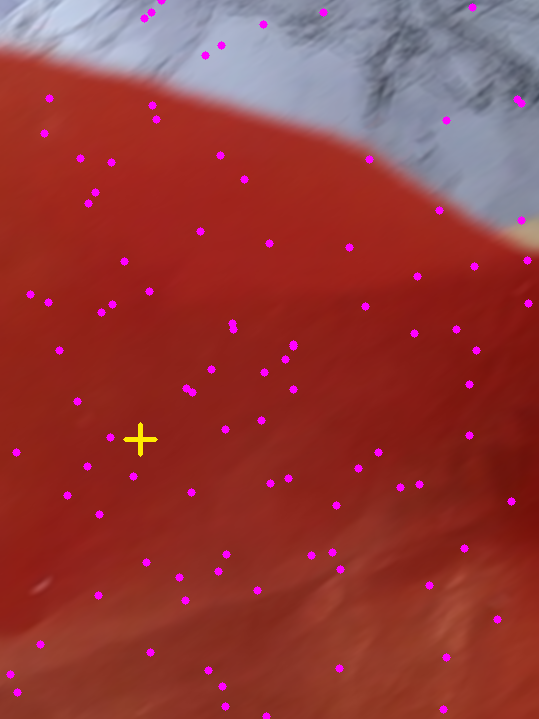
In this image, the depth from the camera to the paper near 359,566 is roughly 5.0 inches.
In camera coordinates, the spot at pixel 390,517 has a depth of 5.1 inches.
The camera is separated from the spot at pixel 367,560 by 5.0 inches.
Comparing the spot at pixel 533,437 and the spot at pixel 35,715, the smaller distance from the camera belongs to the spot at pixel 533,437.
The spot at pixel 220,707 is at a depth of 5.0 inches.
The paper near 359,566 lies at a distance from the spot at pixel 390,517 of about 0.4 inches.
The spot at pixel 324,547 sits 5.2 inches from the camera.
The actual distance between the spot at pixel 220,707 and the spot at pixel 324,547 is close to 1.5 inches.
